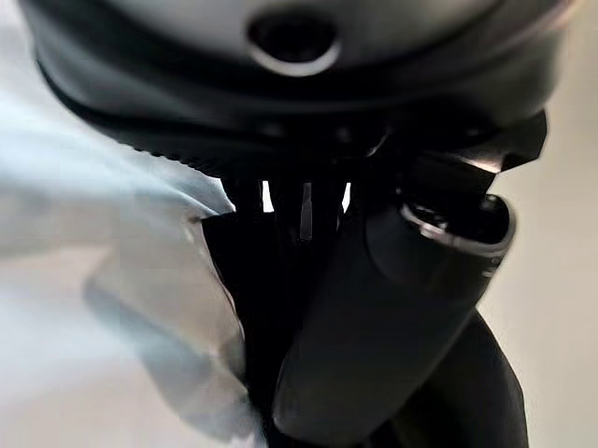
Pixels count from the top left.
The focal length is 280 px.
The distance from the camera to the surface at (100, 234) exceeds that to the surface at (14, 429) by 29 millimetres.
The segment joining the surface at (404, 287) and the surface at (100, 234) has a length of 99 millimetres.
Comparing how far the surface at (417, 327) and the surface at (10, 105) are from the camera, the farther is the surface at (10, 105).
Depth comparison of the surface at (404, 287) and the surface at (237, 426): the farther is the surface at (237, 426).
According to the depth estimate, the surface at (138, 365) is 97 millimetres from the camera.
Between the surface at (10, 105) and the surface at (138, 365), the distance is 117 millimetres.
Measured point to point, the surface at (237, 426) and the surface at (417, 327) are 62 millimetres apart.
